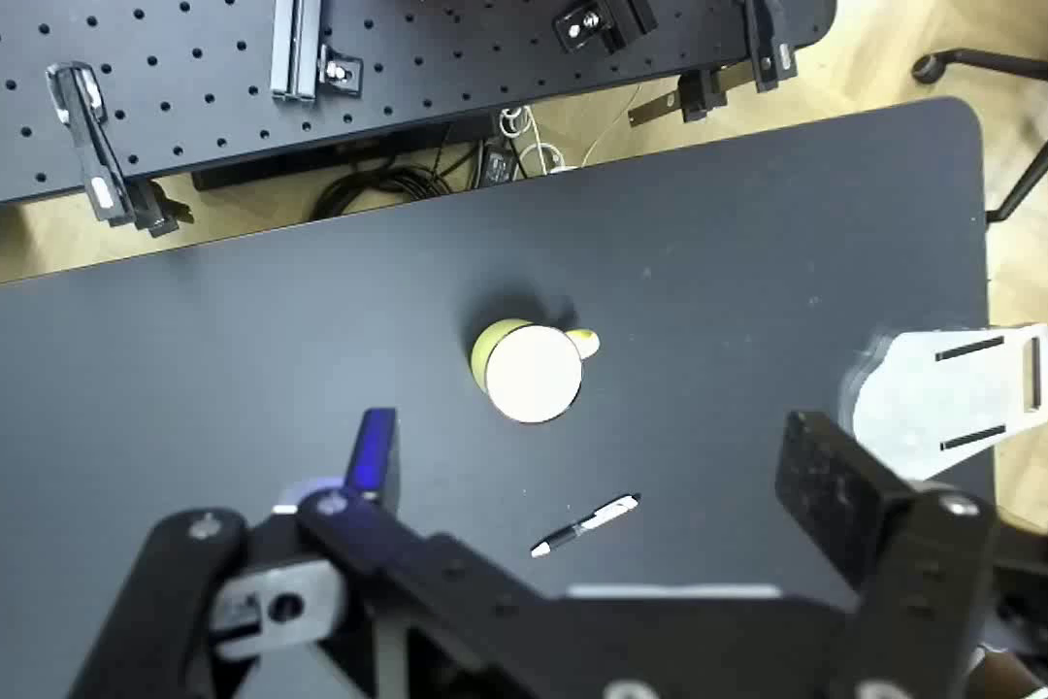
Prompt: i need the depth for the mug
Response: 0.658 meters

Prompt: i need the depth for the marker
Response: 0.799 meters

Prompt: Jaw opening for the mug?
Response: 0.107 meters

